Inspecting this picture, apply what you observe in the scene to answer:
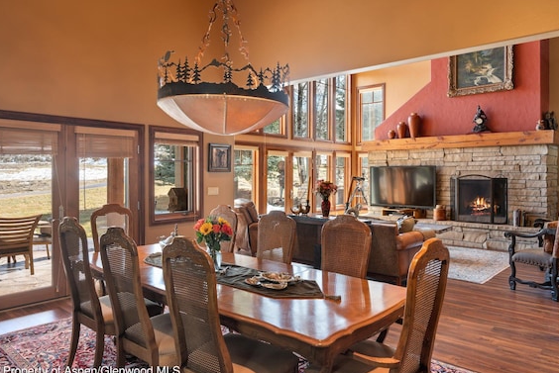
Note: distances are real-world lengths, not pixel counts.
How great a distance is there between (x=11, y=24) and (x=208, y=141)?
110 inches

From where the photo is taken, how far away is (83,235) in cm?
272

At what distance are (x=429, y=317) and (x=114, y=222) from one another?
3.66 meters

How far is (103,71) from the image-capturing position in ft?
16.4

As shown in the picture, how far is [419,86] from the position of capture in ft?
32.5

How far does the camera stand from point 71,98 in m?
4.73

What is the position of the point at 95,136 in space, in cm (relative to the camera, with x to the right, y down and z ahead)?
(-220, -61, 495)

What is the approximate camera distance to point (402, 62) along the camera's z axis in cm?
455

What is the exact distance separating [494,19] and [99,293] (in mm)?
4542

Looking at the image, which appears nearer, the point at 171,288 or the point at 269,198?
the point at 171,288

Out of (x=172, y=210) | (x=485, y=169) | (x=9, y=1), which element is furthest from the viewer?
(x=485, y=169)

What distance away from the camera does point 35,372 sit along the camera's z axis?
301 cm

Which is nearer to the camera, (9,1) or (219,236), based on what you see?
(219,236)

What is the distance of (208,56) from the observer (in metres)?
6.22

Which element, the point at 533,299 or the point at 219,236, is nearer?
the point at 219,236

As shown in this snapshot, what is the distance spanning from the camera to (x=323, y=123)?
10.7 metres

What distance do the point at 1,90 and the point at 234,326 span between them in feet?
12.3

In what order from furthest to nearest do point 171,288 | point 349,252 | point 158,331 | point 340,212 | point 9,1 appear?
point 340,212
point 9,1
point 349,252
point 158,331
point 171,288

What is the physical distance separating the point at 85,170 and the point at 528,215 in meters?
7.50

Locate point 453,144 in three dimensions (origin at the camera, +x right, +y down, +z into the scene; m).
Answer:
(3.56, -0.85, 8.45)

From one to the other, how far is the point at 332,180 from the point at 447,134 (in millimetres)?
3188

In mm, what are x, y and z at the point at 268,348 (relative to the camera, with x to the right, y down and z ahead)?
(-64, 916, 2348)

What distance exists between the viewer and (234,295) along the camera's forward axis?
247 cm
